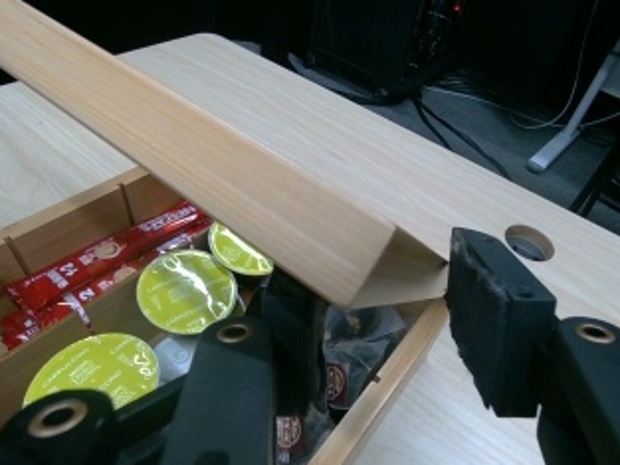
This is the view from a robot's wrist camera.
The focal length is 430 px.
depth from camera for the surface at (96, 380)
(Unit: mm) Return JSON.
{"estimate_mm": 195}
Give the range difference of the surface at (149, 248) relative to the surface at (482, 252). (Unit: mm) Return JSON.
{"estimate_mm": 201}
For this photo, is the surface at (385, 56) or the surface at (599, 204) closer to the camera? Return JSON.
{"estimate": "surface at (599, 204)"}
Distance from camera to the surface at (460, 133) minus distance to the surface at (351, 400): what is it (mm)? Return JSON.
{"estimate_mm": 1552}
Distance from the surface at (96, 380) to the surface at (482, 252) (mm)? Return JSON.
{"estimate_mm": 179}
